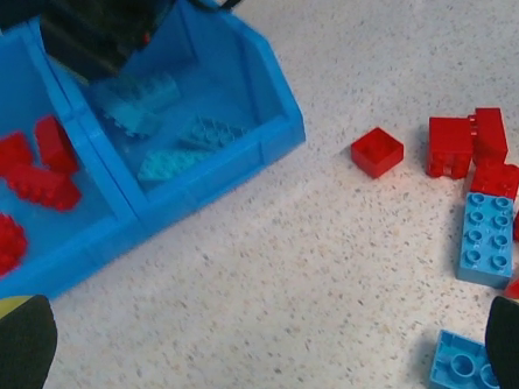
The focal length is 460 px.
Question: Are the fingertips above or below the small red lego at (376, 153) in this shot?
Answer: The fingertips appear below the small red lego at (376, 153) in the shot.

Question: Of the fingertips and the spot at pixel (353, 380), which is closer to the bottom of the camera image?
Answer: The spot at pixel (353, 380) is closer to the bottom edge than the fingertips.

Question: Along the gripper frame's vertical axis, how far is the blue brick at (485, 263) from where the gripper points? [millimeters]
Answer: Move the gripper 128 mm down.

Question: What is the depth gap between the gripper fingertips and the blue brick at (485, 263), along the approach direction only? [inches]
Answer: Approximately 6.7 in.

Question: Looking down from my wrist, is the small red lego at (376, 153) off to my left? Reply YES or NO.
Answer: NO

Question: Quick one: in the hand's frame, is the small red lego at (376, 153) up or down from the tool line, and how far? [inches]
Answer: You'd move 3.8 in down.

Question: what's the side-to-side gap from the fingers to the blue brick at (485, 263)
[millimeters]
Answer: It's 143 mm to the right.

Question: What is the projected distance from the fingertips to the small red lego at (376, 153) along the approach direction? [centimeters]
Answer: Close to 26.9 cm.

